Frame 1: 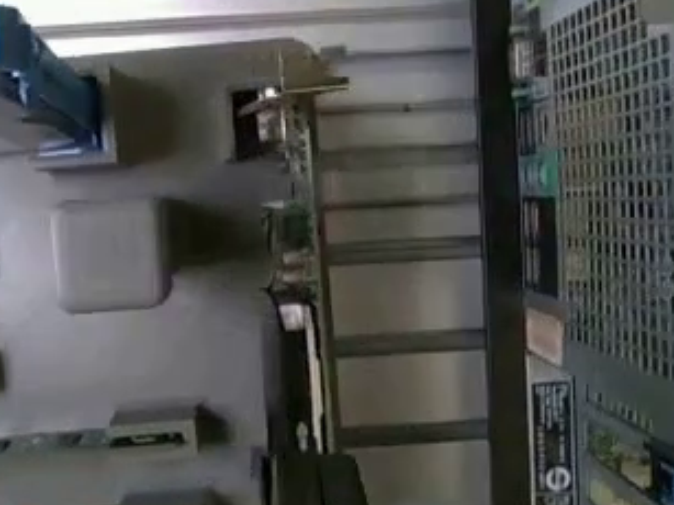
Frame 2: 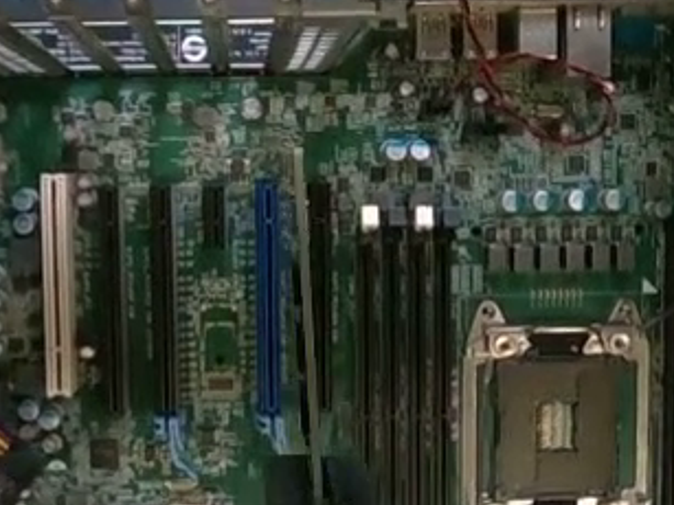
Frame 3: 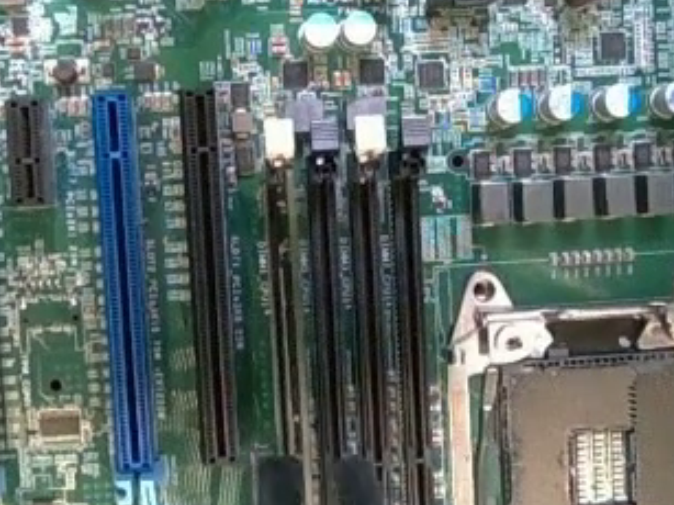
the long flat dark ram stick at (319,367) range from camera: 214 mm.
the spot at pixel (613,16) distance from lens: 222 mm.
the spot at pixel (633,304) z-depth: 224 mm.
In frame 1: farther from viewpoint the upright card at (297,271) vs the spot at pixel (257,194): The spot at pixel (257,194).
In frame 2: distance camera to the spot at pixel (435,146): 348 mm.
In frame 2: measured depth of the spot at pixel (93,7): 226 mm.
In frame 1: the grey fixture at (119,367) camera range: 356 mm.
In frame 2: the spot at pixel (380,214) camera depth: 342 mm.
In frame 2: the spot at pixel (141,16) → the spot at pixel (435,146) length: 150 mm.
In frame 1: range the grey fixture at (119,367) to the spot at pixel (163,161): 88 mm.
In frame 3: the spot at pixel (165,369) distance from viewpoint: 212 mm.
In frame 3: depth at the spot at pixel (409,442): 217 mm.
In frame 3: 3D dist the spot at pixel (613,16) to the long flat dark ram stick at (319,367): 114 mm.
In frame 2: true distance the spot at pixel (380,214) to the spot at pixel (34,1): 164 mm.
